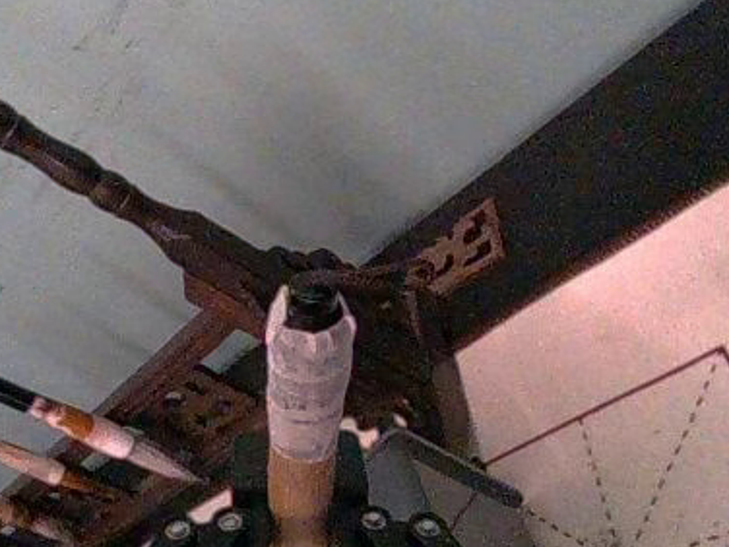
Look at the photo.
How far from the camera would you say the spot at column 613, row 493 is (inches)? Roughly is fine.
10 inches
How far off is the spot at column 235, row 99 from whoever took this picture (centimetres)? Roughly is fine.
34 centimetres
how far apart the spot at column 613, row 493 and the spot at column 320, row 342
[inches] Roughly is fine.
6 inches
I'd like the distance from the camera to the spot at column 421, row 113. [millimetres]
356 millimetres
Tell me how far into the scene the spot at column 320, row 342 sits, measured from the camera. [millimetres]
125 millimetres
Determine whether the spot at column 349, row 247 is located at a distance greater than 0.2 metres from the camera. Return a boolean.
True
